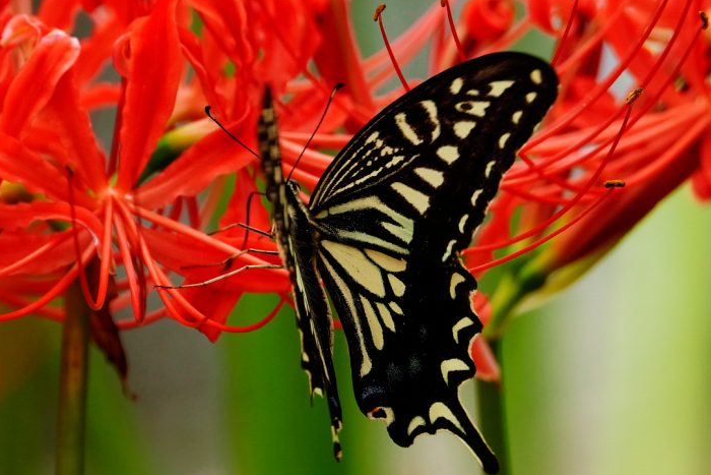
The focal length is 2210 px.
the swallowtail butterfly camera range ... 310 mm
